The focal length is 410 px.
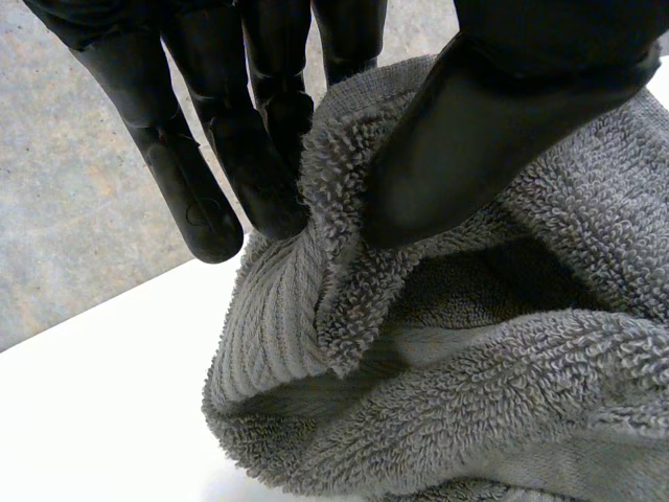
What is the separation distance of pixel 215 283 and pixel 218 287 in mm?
11

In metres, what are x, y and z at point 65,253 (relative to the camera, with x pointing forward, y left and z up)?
(0.553, 0.367, 0.001)

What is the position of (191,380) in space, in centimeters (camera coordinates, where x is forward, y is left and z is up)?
(38.0, 13.3, -11.7)

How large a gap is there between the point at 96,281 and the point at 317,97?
42.9 centimetres

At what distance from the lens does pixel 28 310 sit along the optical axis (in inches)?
21.60

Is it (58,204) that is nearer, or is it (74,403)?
(74,403)

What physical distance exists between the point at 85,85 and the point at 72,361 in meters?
0.346

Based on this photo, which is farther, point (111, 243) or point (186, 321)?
point (111, 243)

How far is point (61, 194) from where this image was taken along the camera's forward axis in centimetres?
53.7

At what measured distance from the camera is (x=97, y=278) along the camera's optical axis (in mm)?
575

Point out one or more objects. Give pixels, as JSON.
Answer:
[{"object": "towel", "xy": [502, 357]}]

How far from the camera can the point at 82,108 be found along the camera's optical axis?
0.528 meters

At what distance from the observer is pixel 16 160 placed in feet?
1.676

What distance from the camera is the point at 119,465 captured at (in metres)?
0.314

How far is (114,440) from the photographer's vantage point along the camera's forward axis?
33.8 centimetres

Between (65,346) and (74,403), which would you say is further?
(65,346)

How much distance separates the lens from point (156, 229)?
594mm

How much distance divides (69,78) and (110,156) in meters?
0.102
